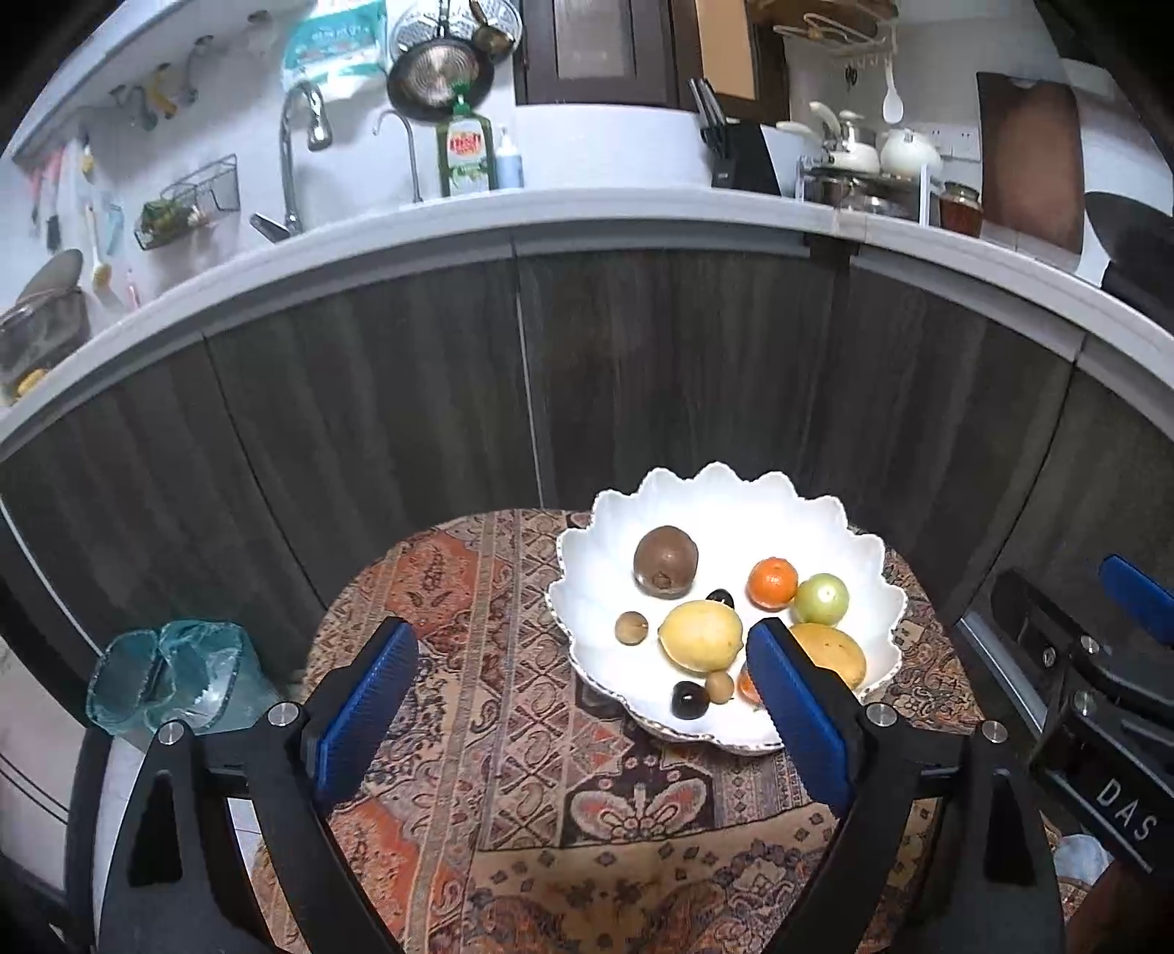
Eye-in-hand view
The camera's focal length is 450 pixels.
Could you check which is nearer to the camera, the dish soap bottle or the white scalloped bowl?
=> The white scalloped bowl
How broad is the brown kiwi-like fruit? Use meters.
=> 0.05m
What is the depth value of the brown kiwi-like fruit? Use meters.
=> 0.36m
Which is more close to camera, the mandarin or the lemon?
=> The lemon
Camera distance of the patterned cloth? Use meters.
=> 0.32m
